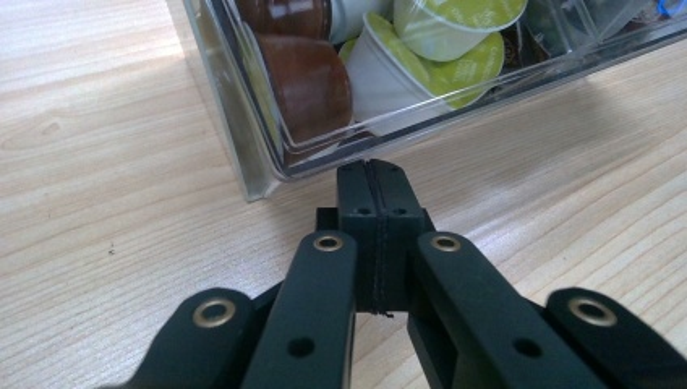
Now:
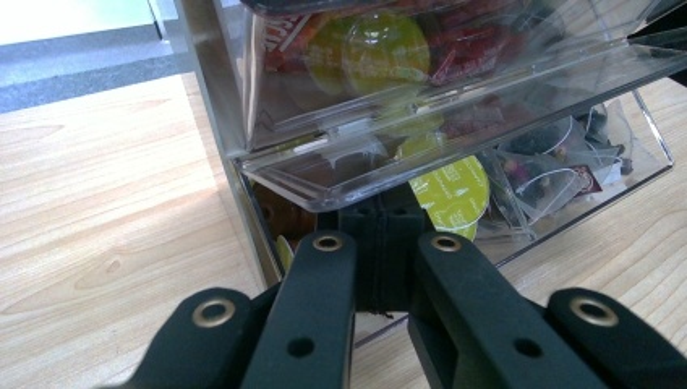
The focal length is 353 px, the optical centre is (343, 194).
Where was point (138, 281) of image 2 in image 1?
[81, 144]
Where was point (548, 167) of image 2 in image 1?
out of view
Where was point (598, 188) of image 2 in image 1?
[664, 20]
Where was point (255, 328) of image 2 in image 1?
on the gripper
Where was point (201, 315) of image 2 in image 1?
on the gripper
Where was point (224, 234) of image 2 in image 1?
[189, 101]
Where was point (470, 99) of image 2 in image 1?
out of view
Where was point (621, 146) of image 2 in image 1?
out of view
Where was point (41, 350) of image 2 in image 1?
out of view
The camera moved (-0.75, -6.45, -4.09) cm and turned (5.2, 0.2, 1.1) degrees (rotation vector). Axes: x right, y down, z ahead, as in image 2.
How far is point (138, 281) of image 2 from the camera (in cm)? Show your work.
Same point in image 1: (81, 144)
Lens distortion: small
Without the rotation = (81, 144) rotated by (-5.2, -0.2, -1.1) degrees = (81, 181)
Disparity in y = 181 − 281 = -100 px
Pixels from centre = 181 − 194 = -13 px
Depth = (focal length × move down − pixels from centre × move ahead) / disparity = (353 × (-6.45) − (-13) × (-4.09)) / (-100) = (-2276.85 − 53.17) / (-100) = -2330.02 / (-100) = 23.3 cm
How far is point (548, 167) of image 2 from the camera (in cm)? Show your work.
Same point in image 1: out of view, so can't triangulate
Depth ≈ 19.9 cm
